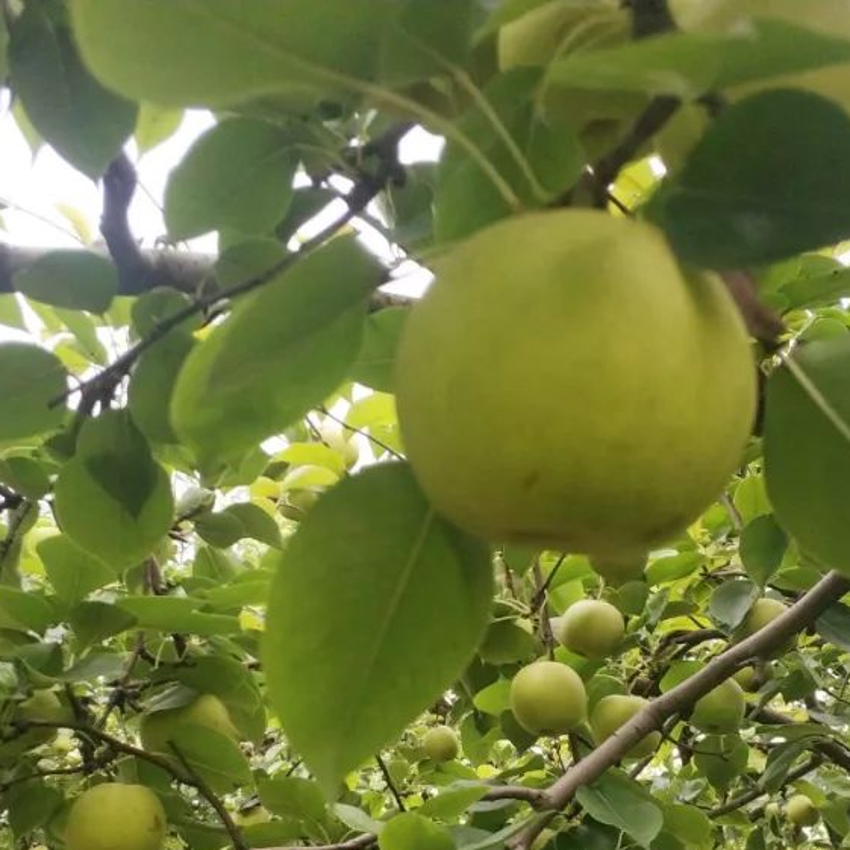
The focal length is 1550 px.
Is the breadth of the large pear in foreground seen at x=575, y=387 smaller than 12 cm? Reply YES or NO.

YES

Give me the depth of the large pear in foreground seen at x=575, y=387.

16.1 in

